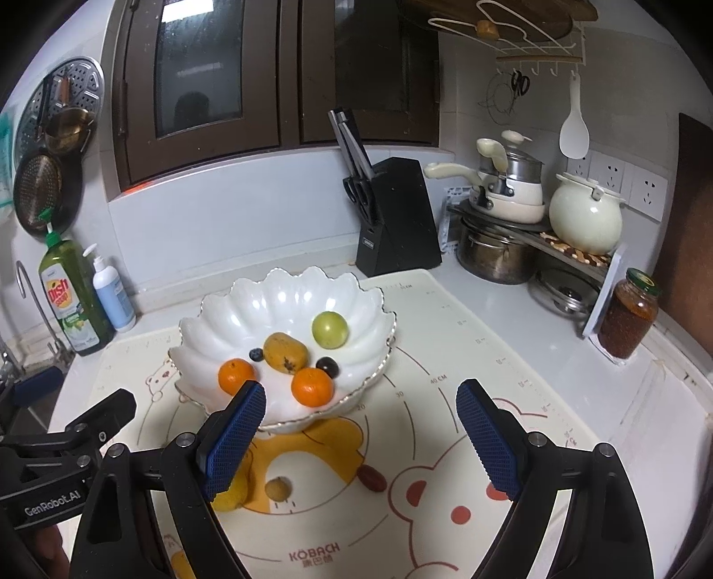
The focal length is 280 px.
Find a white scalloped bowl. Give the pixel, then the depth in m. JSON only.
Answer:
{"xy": [249, 312], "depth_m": 0.406}

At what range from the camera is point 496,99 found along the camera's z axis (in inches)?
18.16

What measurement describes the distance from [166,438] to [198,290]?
0.331 metres

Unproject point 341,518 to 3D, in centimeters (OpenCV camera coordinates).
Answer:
(-1.7, 19.1, 19.3)

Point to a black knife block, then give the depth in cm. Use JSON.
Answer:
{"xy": [391, 218], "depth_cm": 47.3}

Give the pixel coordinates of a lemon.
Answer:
(229, 495)

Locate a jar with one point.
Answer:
(628, 319)

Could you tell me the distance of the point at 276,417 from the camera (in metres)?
0.277

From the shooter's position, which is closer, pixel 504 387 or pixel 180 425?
pixel 180 425

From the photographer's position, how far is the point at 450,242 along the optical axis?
636mm

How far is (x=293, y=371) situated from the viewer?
311 millimetres

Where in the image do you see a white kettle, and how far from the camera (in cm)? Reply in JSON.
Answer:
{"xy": [583, 214], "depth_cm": 33.5}

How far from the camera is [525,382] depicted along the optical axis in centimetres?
31.5

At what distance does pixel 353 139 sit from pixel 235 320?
13.17 inches

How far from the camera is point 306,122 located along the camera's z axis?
47.6 centimetres

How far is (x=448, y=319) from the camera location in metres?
0.436

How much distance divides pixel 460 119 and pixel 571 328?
0.535 meters

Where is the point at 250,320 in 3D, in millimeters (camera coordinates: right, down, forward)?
(-171, 21, 404)

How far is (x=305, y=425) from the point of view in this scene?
0.232m

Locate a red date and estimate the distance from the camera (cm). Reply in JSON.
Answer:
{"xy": [371, 478], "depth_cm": 22.0}

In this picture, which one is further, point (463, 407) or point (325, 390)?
point (325, 390)

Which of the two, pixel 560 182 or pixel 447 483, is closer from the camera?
pixel 447 483

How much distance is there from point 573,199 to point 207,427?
55.3 centimetres
